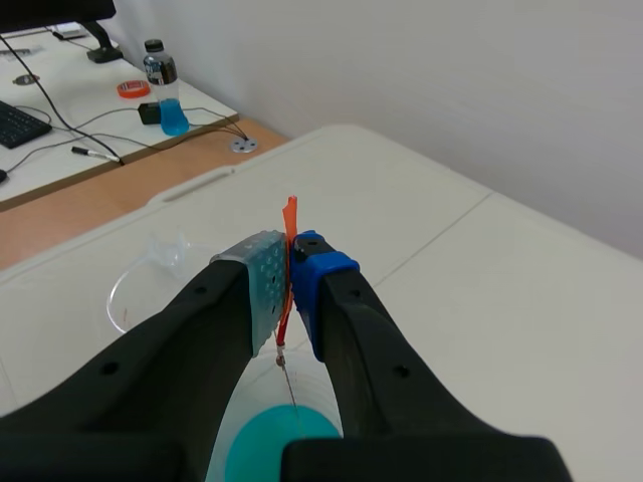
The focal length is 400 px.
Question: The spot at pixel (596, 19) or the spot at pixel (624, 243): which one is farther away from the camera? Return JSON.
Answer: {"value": "spot at pixel (624, 243)"}

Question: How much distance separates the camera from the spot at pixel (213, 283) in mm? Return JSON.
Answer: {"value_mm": 91}

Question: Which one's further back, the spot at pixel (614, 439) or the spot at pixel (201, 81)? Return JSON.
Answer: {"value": "spot at pixel (201, 81)"}

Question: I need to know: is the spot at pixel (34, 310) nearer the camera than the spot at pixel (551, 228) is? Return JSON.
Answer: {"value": true}

